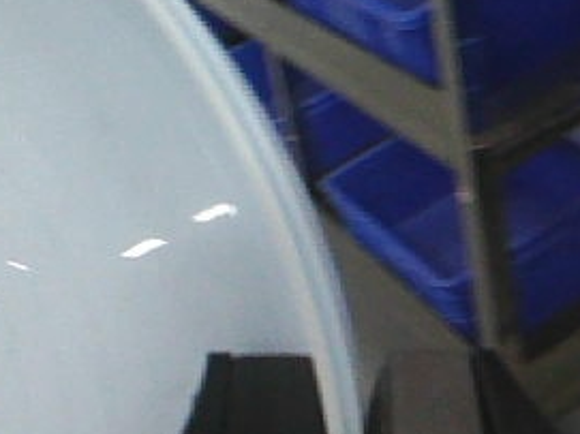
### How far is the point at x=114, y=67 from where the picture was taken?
Approx. 14.3 centimetres

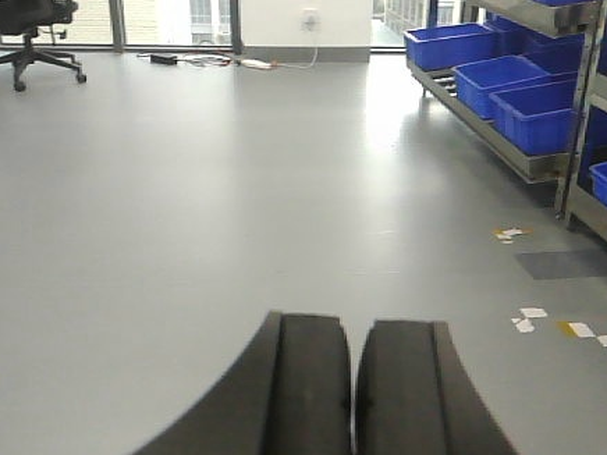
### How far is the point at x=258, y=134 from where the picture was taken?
Approx. 325.2 centimetres

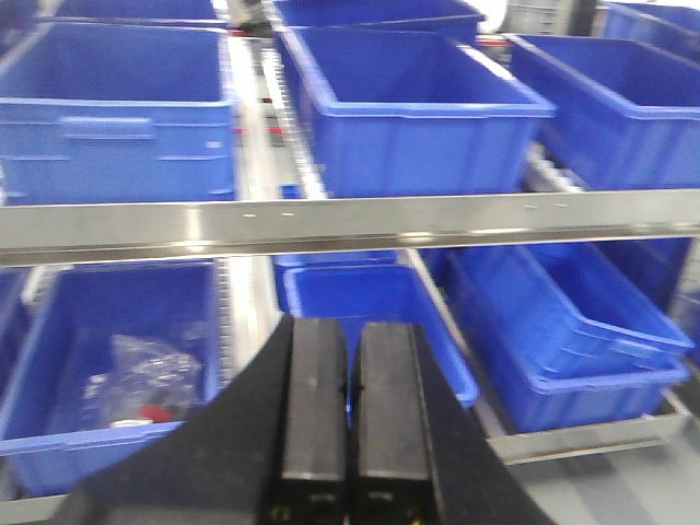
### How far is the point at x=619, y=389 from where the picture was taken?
Approx. 112.4 centimetres

